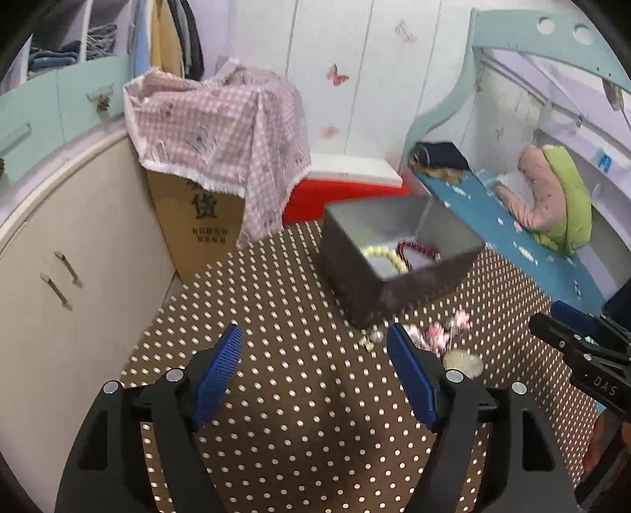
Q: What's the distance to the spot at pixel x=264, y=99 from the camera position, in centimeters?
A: 56.7 centimeters
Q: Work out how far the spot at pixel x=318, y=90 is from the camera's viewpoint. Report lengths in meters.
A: 1.121 meters
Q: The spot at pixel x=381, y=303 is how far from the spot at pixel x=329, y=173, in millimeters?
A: 1122 millimeters
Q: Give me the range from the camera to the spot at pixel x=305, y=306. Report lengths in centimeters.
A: 21.9 centimeters
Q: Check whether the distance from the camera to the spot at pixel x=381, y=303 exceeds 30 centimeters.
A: no
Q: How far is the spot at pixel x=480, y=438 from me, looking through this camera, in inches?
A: 5.1 inches
